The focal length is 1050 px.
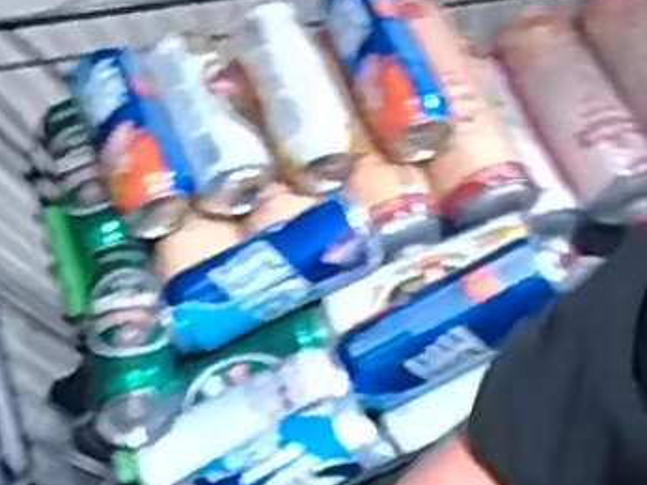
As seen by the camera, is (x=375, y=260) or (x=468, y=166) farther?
(x=468, y=166)

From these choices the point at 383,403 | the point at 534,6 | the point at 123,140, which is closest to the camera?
the point at 383,403

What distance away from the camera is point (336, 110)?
0.869m

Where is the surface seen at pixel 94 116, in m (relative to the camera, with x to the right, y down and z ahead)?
(-0.194, -0.107, 0.880)

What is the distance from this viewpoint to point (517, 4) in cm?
102.4

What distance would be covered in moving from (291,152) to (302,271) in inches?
4.55

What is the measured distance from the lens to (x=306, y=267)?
0.793 m

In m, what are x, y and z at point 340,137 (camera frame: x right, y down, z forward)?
(0.013, -0.085, 0.853)

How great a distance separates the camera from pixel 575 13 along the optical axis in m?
1.026

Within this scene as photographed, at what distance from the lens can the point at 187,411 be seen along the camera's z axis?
30.73 inches

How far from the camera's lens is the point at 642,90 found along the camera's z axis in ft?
3.140

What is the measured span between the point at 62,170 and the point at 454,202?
0.342 metres

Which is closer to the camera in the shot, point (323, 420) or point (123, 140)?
point (323, 420)

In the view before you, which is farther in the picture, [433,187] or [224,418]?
[433,187]

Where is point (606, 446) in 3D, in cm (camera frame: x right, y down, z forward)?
(6.4, 4.6, 24.3)

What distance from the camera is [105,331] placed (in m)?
0.775

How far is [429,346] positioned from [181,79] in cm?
31.7

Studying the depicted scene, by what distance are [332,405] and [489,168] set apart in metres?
0.269

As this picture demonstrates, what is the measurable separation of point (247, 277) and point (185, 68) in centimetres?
20.2

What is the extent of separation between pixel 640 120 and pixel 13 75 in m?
0.557

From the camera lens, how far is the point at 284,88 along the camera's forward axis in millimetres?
857

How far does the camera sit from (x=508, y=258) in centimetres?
73.5

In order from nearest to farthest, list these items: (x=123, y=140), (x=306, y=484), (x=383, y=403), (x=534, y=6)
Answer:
(x=306, y=484) < (x=383, y=403) < (x=123, y=140) < (x=534, y=6)
